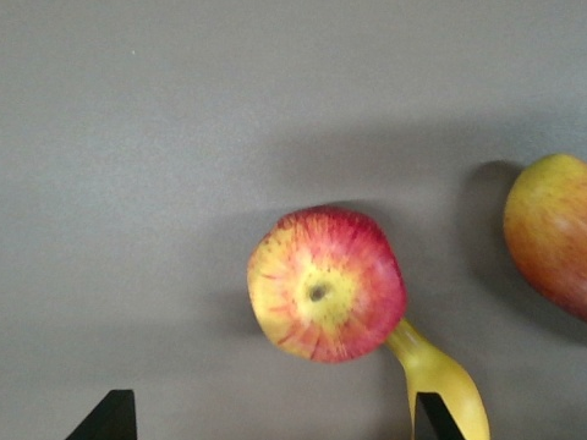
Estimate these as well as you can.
How much distance separates the camera from point (467,436)? No need to be exact. Tell me briefly.
Answer: I'd say 23 centimetres.
distance camera point (187,120)
No need to be exact. Tell me briefly.
Answer: 26 centimetres.
Kindly provide the distance between point (516,372) and point (467,436). No need to be exact. Tell me briefly.
Answer: Straight line: 5 centimetres.
